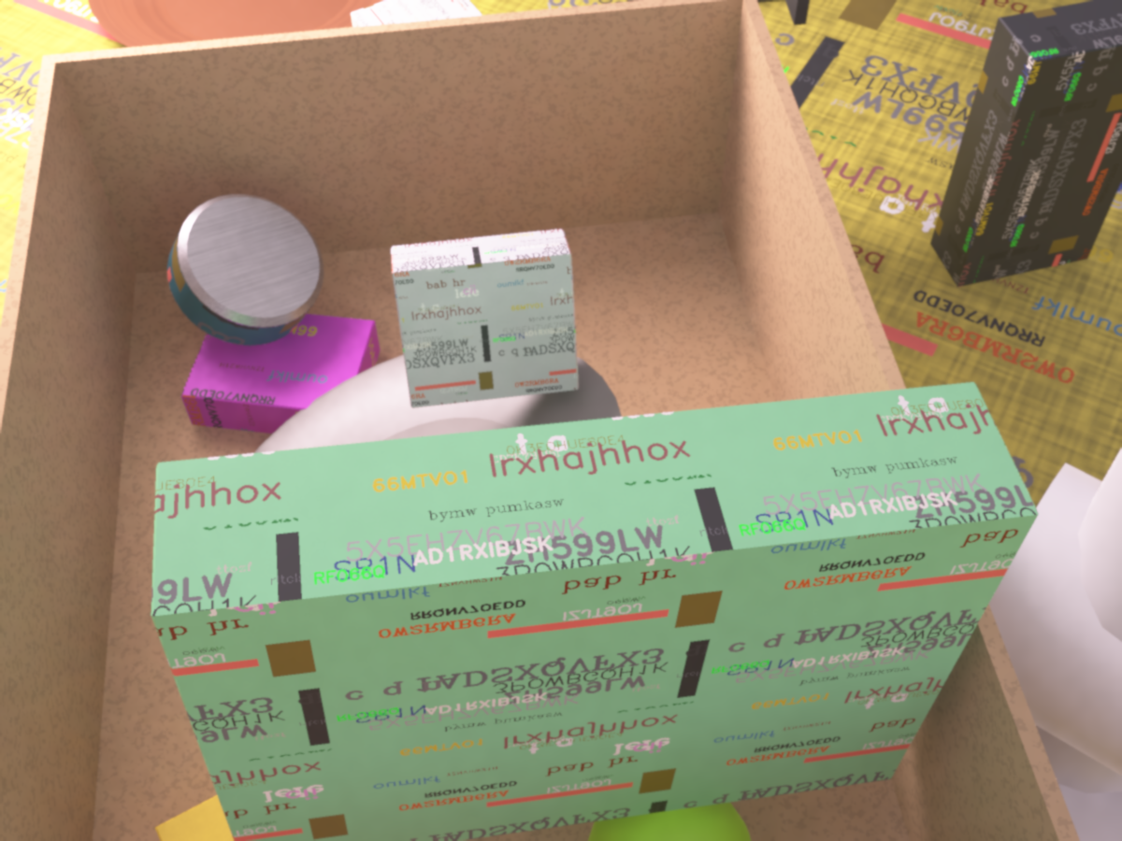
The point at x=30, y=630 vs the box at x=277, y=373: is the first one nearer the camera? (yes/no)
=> yes
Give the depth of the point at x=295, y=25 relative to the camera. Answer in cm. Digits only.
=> 101.1
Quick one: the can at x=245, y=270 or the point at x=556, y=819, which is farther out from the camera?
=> can at x=245, y=270
